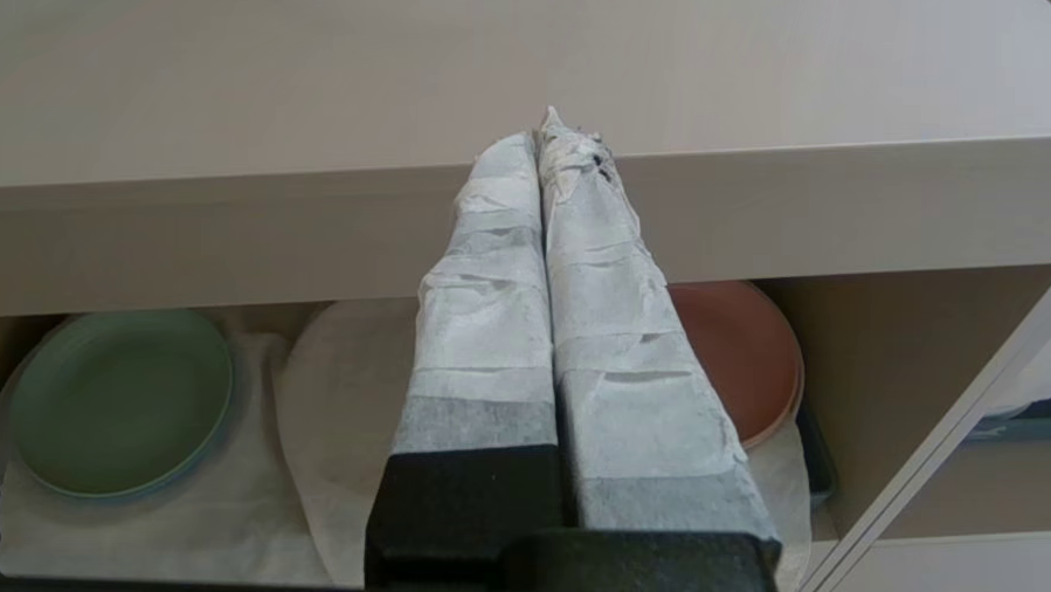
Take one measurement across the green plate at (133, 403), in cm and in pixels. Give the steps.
Actual size ~ 19.4 cm
Opposite edges: (10, 409), (229, 399)
Apparent size = sqrt((229 - 10)**2 + (409 - 399)**2) = 219 px
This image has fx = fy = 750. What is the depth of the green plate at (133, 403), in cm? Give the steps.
Depth = focal length * actual size / apparent size = 750 * 19.4 / 219 = 66.4 cm
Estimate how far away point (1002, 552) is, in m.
0.68
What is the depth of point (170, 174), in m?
0.31
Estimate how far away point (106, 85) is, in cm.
35.0
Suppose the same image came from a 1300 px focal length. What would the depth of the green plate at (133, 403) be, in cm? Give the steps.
Depth = focal length * actual size / apparent size = 1300 * 19.4 / 219 = 115.2 cm
